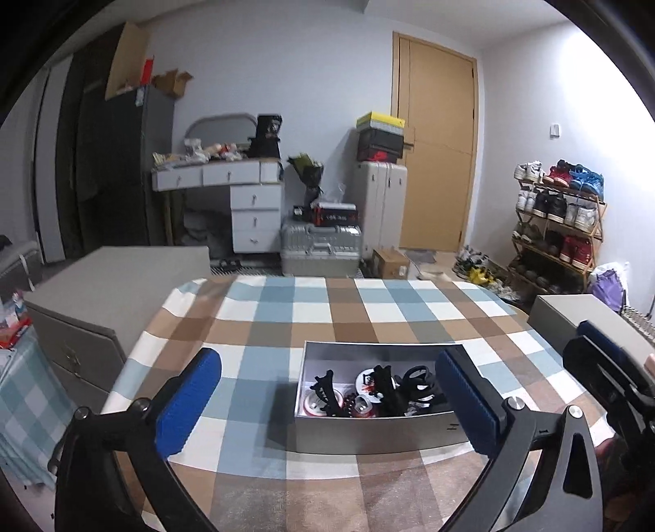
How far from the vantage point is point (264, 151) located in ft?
4.847

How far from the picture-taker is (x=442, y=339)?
36.7 centimetres

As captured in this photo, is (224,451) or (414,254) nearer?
(224,451)

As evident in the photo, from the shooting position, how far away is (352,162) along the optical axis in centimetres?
192.8

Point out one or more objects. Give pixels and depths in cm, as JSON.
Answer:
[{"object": "grey cabinet", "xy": [111, 287], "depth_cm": 34.7}, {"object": "grey open box", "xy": [377, 434], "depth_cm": 17.7}]

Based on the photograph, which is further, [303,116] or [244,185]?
[303,116]

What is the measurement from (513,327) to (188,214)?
2.047 metres

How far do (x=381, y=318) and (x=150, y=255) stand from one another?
542mm

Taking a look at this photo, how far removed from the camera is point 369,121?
145.9 centimetres

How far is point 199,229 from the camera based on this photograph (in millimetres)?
1717

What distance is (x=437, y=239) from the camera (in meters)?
2.292

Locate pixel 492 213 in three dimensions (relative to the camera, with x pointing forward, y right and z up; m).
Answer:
(1.897, 1.506, 0.608)

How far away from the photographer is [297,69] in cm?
151.8

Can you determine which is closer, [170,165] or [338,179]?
[170,165]

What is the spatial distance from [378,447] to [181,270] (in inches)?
17.91

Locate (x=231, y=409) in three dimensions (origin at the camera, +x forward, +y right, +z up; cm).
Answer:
(23.1, -10.4, -13.9)

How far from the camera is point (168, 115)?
4.720 feet

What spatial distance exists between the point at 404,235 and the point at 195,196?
6.238 feet
